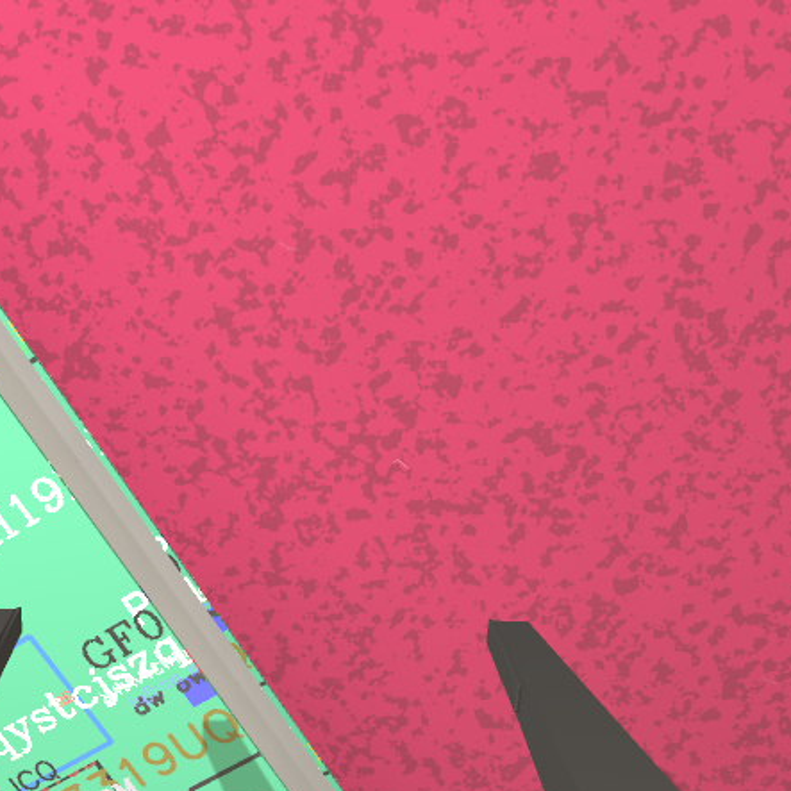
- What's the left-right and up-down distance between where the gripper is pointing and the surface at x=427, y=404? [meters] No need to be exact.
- 0.04 metres right / 0.01 metres up
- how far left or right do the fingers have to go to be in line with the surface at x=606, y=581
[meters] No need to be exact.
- 0.08 metres right
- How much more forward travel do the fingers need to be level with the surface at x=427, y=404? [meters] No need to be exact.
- 0.07 metres
